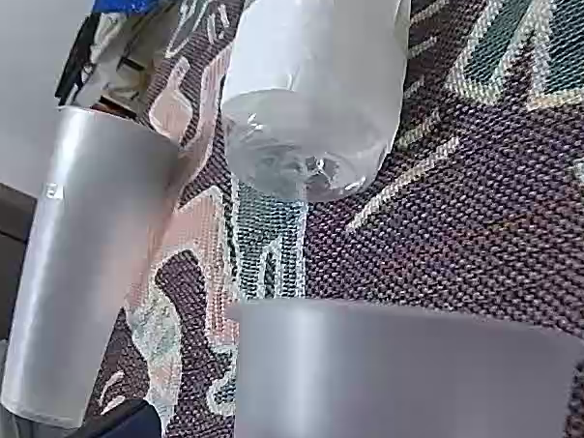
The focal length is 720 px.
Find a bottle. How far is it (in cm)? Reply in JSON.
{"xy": [317, 59], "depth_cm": 25.1}
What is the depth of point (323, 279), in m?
0.28
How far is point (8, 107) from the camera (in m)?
2.37
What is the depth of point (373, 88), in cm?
26.4
